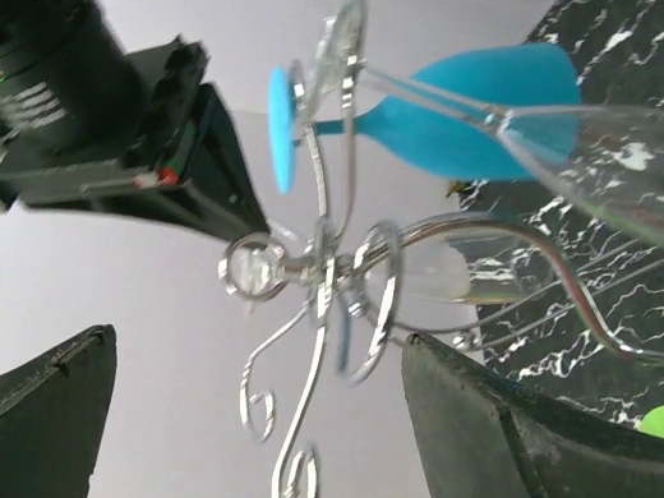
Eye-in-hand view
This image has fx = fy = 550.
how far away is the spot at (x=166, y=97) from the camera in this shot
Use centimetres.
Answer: About 23 cm.
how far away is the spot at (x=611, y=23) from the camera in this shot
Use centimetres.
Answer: Its depth is about 57 cm.
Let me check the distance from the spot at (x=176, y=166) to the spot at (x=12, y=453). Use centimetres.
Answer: That's roughly 15 cm.
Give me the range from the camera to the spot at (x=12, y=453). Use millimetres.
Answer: The depth is 82 mm.
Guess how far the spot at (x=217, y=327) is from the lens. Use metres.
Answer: That's 0.64 m.
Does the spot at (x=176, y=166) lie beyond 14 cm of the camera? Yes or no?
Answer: Yes
